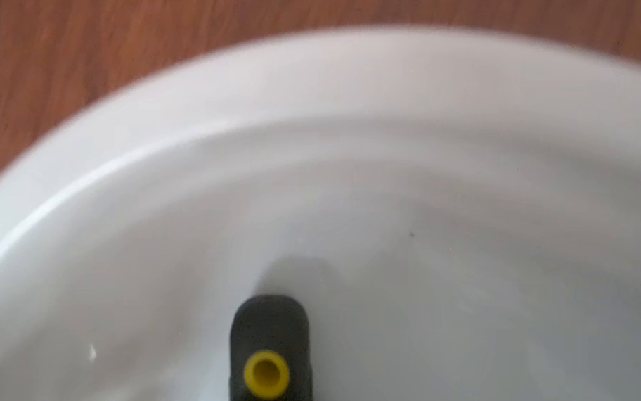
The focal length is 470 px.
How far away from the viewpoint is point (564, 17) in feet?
0.293

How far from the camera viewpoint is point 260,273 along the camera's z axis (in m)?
0.097

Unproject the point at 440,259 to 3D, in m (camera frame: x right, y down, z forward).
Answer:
(0.022, 0.010, 0.094)

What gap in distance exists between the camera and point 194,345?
99 mm

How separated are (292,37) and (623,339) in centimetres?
8.2

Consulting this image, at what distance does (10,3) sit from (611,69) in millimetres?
124

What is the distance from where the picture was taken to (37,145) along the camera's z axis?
0.334ft

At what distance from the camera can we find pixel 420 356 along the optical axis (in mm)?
96

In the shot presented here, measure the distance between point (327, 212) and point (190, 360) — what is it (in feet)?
0.136

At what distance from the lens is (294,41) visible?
0.310 ft

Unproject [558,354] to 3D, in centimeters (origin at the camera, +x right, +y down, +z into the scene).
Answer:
(4.4, 2.7, 9.4)

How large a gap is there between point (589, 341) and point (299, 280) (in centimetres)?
5.5

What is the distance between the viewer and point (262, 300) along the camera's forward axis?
9.3 centimetres

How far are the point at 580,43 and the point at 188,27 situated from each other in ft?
0.247

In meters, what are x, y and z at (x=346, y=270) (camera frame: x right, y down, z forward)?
(0.004, 0.013, 0.096)

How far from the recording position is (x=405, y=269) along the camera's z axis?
0.095 metres

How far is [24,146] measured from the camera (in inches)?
4.03
